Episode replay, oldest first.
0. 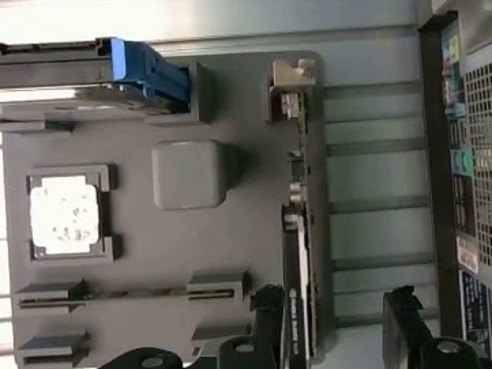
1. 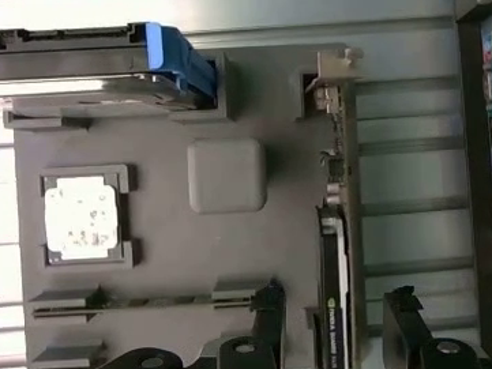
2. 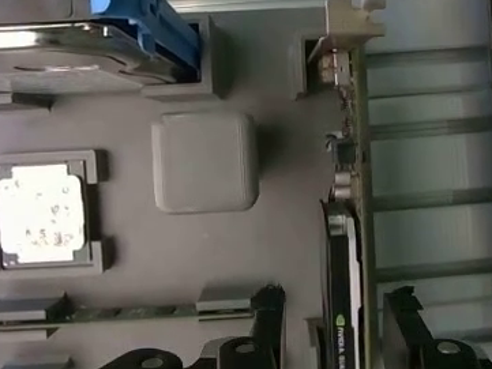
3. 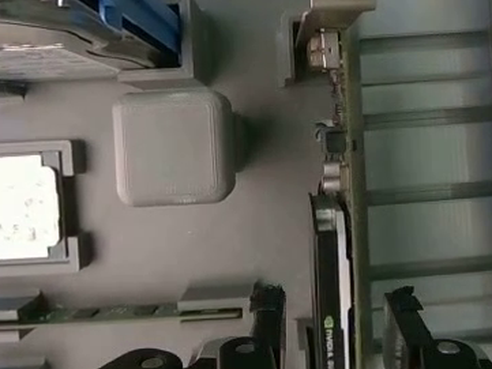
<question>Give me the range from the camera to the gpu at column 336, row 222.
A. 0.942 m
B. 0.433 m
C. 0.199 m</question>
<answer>C.</answer>
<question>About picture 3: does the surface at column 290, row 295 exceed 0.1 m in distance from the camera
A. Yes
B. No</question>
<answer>A.</answer>
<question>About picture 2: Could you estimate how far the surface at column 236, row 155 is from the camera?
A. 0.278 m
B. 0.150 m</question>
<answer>B.</answer>
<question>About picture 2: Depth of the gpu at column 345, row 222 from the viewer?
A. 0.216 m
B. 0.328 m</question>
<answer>A.</answer>
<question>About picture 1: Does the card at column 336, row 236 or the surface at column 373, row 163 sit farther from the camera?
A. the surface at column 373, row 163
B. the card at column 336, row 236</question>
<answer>A.</answer>
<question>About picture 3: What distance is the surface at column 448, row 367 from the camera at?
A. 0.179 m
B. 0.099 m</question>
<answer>B.</answer>
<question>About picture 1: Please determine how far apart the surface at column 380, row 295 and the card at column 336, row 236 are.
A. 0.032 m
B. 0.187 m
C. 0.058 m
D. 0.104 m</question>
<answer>D.</answer>
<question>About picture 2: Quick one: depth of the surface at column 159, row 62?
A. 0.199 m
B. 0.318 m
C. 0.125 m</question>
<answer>A.</answer>
